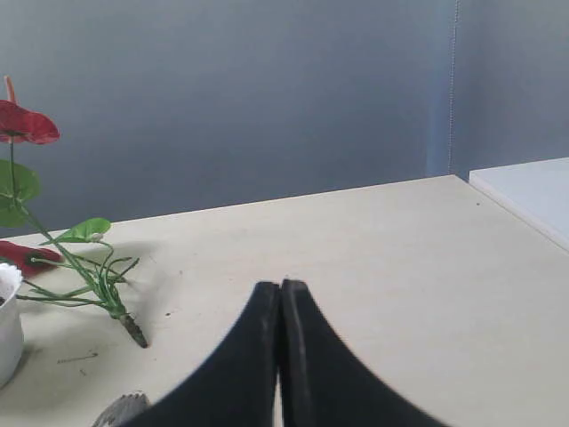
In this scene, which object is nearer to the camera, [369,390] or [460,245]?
[369,390]

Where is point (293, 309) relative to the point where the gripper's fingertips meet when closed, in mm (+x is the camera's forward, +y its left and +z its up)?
(-23, -3, 6)

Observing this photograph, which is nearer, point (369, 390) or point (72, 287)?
point (369, 390)

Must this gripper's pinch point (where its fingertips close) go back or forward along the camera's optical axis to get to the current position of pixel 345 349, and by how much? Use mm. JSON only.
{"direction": "back", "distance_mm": 37}

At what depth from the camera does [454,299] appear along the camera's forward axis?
465mm

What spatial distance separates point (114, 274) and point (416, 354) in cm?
36.9

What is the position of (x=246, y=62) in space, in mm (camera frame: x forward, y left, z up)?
(915, 76, 275)

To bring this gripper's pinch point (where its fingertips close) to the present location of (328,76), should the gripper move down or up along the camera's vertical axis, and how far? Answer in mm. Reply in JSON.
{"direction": "up", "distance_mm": 283}

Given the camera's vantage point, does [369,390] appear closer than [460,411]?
Yes

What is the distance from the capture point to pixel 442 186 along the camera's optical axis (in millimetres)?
741

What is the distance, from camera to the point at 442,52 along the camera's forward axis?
3.066 feet

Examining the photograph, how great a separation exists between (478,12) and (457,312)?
71.2cm

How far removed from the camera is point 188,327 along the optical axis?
450 mm

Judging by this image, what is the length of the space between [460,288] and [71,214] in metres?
0.88

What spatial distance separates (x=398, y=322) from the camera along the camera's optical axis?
43.7 cm

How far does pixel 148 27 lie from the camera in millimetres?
883

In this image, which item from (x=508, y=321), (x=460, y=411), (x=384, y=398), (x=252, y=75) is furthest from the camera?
(x=252, y=75)

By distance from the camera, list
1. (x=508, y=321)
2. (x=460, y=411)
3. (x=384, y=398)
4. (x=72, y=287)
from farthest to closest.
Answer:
(x=72, y=287)
(x=508, y=321)
(x=460, y=411)
(x=384, y=398)

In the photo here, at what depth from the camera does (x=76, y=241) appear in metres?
0.57

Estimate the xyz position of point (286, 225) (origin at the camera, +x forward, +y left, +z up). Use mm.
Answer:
(646, -5, -45)

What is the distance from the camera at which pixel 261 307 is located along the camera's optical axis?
0.10 metres

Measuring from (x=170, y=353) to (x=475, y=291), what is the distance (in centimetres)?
32.2

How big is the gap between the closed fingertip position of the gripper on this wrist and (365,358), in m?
0.31

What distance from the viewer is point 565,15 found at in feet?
2.70

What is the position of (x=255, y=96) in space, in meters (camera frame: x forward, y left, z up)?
(0.942, 0.060, 0.211)

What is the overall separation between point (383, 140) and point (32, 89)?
759 mm

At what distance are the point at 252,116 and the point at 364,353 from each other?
2.149ft
